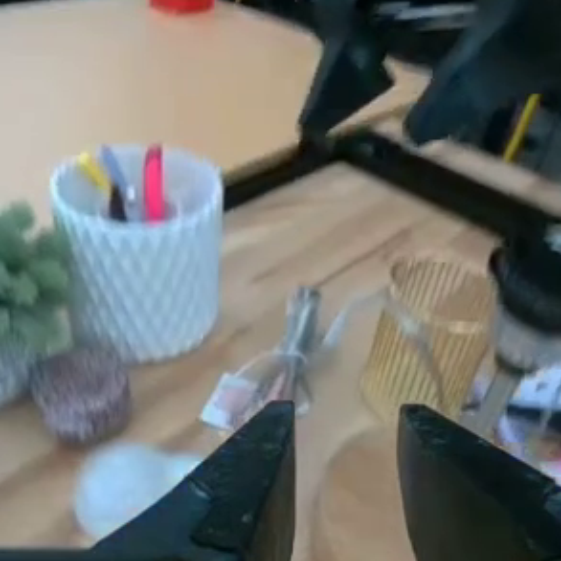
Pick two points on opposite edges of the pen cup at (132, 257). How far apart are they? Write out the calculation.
Real size ≈ 10.1 cm
Opposite edges: (73, 263), (218, 249)
Size in pixels = √((218 - 73)² + (263 - 249)²) = 146 px
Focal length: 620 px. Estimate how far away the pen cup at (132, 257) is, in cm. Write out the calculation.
Depth = focal length · real size / size in pixels = 620 · 10.1 / 146 = 42.9 cm
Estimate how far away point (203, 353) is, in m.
0.492
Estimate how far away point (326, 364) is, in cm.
49.8
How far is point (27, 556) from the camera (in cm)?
3.6
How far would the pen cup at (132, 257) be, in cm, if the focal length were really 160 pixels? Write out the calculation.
Depth = focal length · real size / size in pixels = 160 · 10.1 / 146 = 11.1 cm
